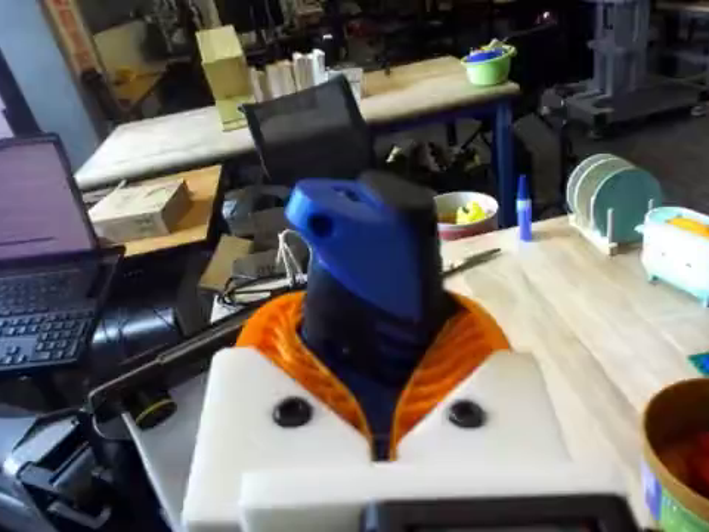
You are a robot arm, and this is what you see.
- measured depth of point (138, 432): 28 centimeters
- farther of point (111, 421) and point (22, 418): point (22, 418)
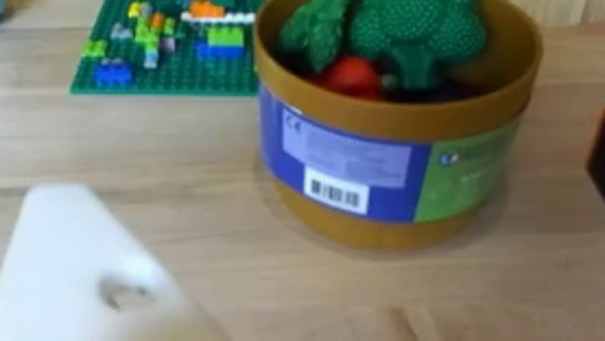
- measured depth of point (274, 138): 41 centimeters
- farther of point (501, 3) and point (132, 62): point (132, 62)
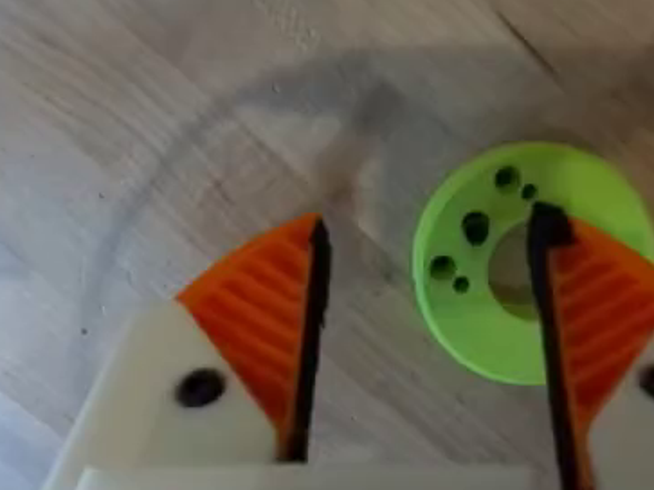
- measured depth of point (386, 76): 24 centimeters
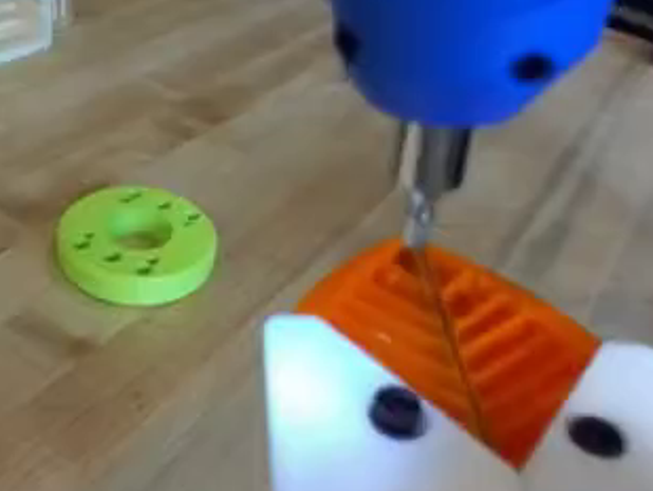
- measured depth of point (313, 229): 50 centimeters
